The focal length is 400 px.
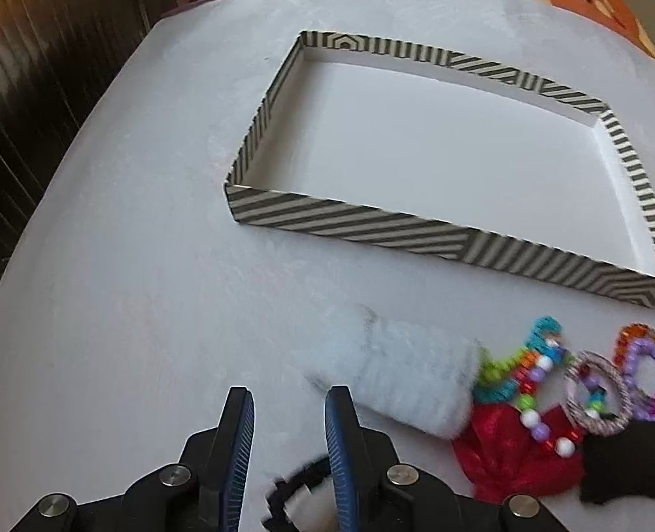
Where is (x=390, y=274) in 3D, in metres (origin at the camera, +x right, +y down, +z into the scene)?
(0.039, 0.005, 0.244)

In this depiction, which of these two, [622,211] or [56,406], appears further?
[622,211]

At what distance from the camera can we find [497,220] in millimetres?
271

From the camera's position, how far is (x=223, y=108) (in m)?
0.329

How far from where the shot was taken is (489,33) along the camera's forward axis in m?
0.377

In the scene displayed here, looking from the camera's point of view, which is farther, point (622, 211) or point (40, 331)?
point (622, 211)

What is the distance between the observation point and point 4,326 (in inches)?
8.25

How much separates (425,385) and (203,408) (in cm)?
11.5

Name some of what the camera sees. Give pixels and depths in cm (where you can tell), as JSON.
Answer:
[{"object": "white table", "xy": [134, 282], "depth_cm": 23.4}, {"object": "red bow", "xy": [506, 459], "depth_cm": 16.8}, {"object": "black scalloped band", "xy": [291, 495]}, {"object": "white fuzzy band", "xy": [412, 380]}, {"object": "patterned bangle", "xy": [598, 393]}, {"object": "shallow black-and-white striped box", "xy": [454, 243], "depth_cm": 23.3}]

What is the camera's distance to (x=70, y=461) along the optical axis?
171 mm

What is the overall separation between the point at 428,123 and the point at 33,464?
385 mm

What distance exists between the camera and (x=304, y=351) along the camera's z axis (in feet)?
0.707

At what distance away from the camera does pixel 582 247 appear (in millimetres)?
264

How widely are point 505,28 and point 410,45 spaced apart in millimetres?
147

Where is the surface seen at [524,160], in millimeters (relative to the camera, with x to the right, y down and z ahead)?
(171, -92, 310)

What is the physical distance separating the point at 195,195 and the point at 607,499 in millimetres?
335

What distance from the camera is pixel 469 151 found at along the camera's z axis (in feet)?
1.015

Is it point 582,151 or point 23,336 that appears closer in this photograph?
point 23,336
